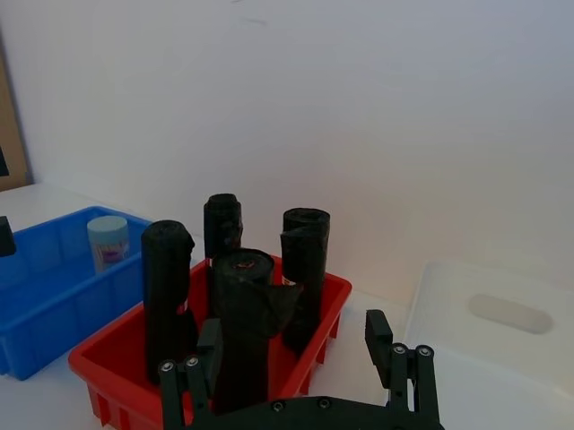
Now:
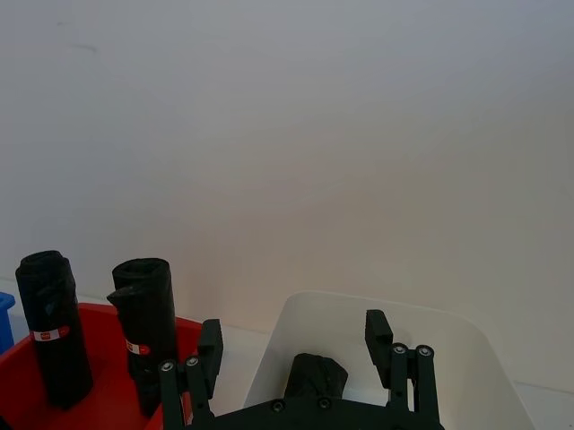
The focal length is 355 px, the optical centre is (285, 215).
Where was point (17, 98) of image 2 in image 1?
[194, 66]
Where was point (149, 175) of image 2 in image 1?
[298, 139]
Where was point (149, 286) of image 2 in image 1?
[315, 231]
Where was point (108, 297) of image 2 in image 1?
[282, 236]
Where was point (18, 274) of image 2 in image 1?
[205, 208]
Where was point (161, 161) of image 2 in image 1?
[312, 128]
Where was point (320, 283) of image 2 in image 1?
[451, 258]
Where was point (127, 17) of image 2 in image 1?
out of view
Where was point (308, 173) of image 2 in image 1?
[458, 147]
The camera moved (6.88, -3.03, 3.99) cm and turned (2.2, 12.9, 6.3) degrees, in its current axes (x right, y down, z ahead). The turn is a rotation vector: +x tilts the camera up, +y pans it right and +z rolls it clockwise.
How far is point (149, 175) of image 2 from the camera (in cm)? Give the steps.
Same point in image 1: (298, 139)
Lens distortion: small
Corrected for the turn = (298, 139) rotated by (-2.2, -12.9, -6.3) degrees = (210, 155)
Parallax in x = 210 − 149 = 61 px
Pixels from centre = 210 − 285 = -75 px
Depth = (focal length × move right − pixels from centre × move ahead) / parallax = (355 × 6.88 − (-75) × 3.99) / 61 = (2442.4 − (-299.25)) / 61 = 2741.65 / 61 = 44.9 cm
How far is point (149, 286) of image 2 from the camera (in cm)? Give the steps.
Same point in image 1: (315, 231)
Lens distortion: small
Corrected for the turn = (315, 231) rotated by (-2.2, -12.9, -6.3) degrees = (237, 246)
Parallax in x = 237 − 149 = 88 px
Pixels from centre = 237 − 285 = -48 px
Depth = (focal length × move right − pixels from centre × move ahead) / parallax = (355 × 6.88 − (-48) × 3.99) / 88 = (2442.4 − (-191.52)) / 88 = 2633.92 / 88 = 29.9 cm
